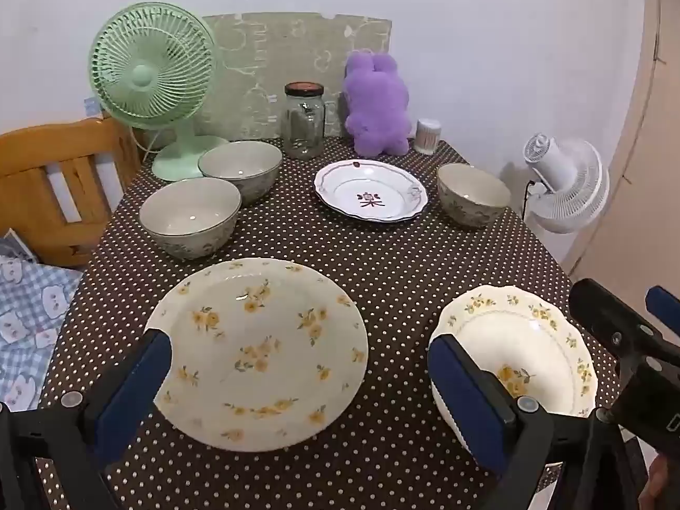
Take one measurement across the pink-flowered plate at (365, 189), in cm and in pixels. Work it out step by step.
Actual size ≈ 17.2 cm
Edges: (314, 181), (427, 200)
Size in pixels = √((427 − 314)² + (200 − 181)²) = 115 px
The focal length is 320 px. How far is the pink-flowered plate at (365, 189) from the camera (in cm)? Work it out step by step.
Distance from the camera = focal length × actual size / size in pixels = 320 × 17.2 / 115 = 47.9 cm
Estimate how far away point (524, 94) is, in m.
0.658
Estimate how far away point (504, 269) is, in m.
0.379
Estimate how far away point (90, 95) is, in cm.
54.6
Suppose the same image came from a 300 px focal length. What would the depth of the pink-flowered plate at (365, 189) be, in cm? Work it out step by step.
Distance from the camera = focal length × actual size / size in pixels = 300 × 17.2 / 115 = 44.9 cm
